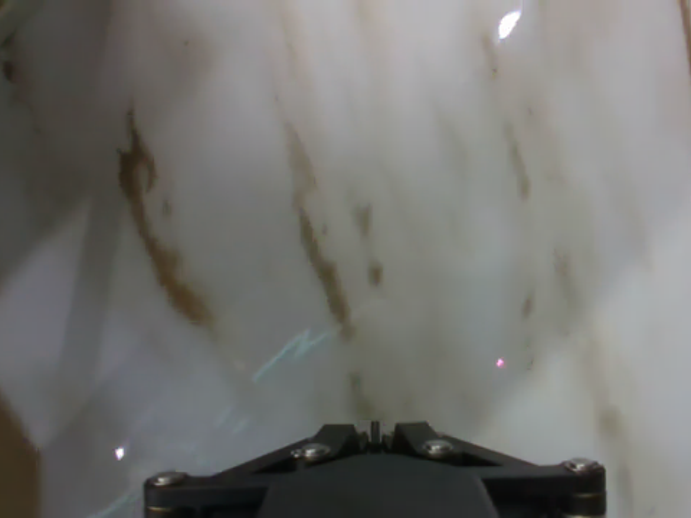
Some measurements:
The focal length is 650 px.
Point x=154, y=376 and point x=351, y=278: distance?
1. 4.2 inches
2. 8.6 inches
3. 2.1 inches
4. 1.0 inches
1
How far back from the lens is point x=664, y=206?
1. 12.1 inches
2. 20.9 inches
1
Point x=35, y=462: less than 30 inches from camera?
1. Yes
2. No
1
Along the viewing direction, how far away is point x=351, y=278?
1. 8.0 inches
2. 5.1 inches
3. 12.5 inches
3
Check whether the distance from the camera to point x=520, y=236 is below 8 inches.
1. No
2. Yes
1
